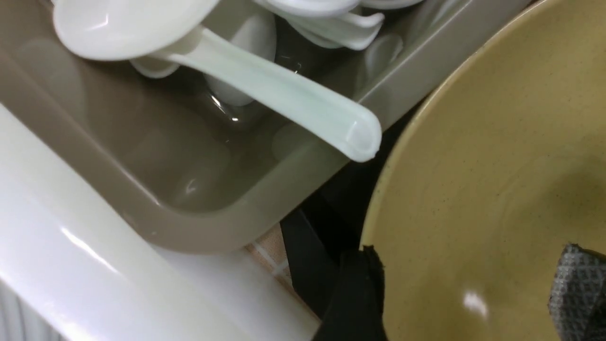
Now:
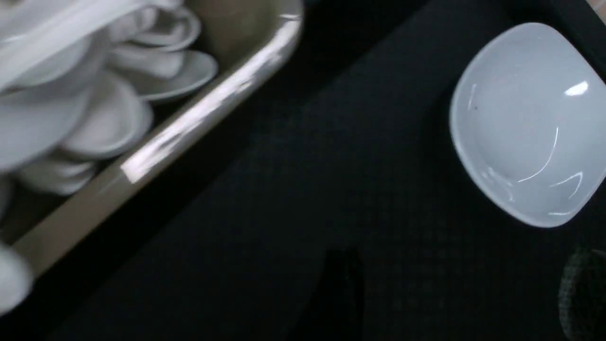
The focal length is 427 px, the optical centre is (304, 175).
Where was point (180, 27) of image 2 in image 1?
out of view
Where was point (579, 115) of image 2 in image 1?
out of view
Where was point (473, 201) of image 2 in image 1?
out of view
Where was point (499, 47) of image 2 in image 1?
out of view
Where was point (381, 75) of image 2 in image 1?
out of view
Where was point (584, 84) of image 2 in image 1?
out of view
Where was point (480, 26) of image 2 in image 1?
out of view
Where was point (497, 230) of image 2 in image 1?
out of view
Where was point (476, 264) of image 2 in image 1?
out of view
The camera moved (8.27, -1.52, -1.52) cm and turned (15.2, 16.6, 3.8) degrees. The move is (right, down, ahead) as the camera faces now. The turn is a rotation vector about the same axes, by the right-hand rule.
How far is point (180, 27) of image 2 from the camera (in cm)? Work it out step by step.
Match in image 1: out of view, so can't triangulate
Depth by eye ≈ 23.4 cm
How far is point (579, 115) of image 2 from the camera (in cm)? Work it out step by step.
Match in image 1: out of view, so can't triangulate
Depth by eye ≈ 31.0 cm
